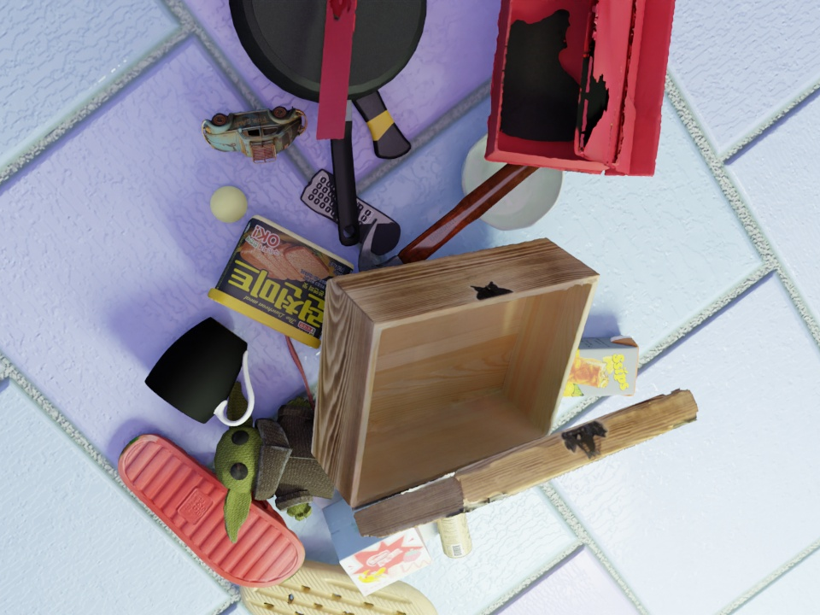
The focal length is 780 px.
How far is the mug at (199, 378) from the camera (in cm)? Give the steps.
Edges: (164, 351), (251, 415)
Physical size parallel to the image plane ~ 12.0 cm
Size in pixels = sqrt((251 - 164)**2 + (415 - 351)**2) = 108 px
Distance from the camera = focal length * physical size / size in pixels = 780 * 12.0 / 108 = 86.7 cm
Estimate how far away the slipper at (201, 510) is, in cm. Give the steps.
Edges: (129, 443), (289, 577)
Physical size parallel to the image plane ~ 24.9 cm
Size in pixels = sqrt((289 - 129)**2 + (577 - 443)**2) = 209 px
Distance from the camera = focal length * physical size / size in pixels = 780 * 24.9 / 209 = 92.9 cm
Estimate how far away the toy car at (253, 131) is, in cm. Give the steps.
Edges: (203, 137), (307, 125)
Physical size parallel to the image plane ~ 11.0 cm
Size in pixels = sqrt((307 - 203)**2 + (137 - 125)**2) = 105 px
Distance from the camera = focal length * physical size / size in pixels = 780 * 11.0 / 105 = 81.7 cm
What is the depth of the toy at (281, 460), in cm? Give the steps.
Edges: (224, 521), (333, 485)
Physical size parallel to the image plane ~ 13.1 cm
Size in pixels = sqrt((333 - 224)**2 + (521 - 485)**2) = 115 px
Distance from the camera = focal length * physical size / size in pixels = 780 * 13.1 / 115 = 88.9 cm
